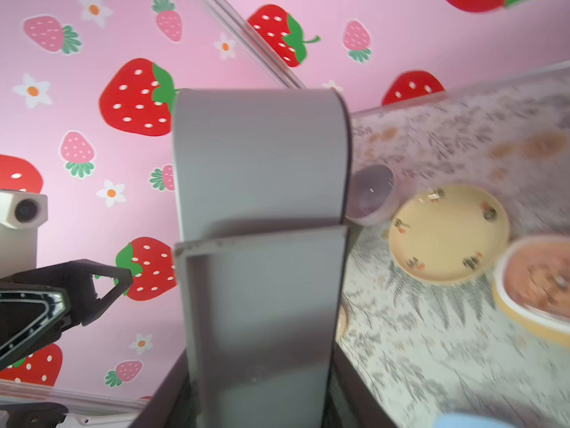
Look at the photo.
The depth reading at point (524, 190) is 34.8 centimeters.
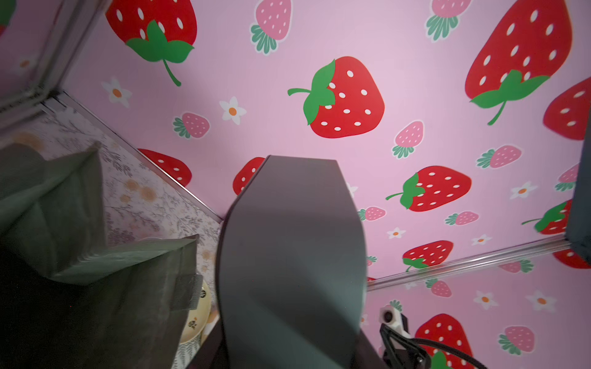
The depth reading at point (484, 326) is 67.1 centimeters.
